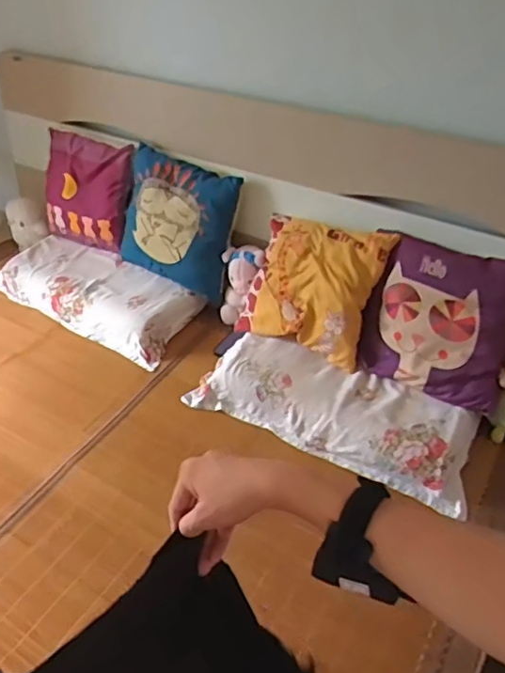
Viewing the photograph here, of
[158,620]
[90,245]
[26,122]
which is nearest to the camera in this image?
[158,620]

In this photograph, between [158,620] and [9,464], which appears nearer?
[158,620]

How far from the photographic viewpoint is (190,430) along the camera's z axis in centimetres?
134.3

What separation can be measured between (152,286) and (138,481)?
0.63 meters

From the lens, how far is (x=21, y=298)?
170.2 cm

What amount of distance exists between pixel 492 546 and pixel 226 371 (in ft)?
3.51

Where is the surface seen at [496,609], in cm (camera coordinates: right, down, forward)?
(15.1, 17.1, 36.2)

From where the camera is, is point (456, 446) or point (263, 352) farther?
point (263, 352)

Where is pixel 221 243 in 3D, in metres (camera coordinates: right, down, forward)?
(-0.087, -0.251, 1.605)

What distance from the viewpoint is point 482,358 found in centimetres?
127.4

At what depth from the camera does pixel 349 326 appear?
1.42m

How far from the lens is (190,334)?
166.0 cm

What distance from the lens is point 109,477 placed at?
1.24 metres

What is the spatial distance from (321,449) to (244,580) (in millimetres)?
364

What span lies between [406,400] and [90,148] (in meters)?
1.13

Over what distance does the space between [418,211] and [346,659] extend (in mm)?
983

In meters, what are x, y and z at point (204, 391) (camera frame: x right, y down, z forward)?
(-0.119, 0.136, 1.414)

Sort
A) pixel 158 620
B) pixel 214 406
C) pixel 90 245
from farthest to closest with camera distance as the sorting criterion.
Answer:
pixel 90 245 > pixel 214 406 > pixel 158 620

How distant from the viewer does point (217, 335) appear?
5.509ft

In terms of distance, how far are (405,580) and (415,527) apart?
0.04m

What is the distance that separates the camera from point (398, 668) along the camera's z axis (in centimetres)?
93.7

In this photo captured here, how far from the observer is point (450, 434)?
1297 mm
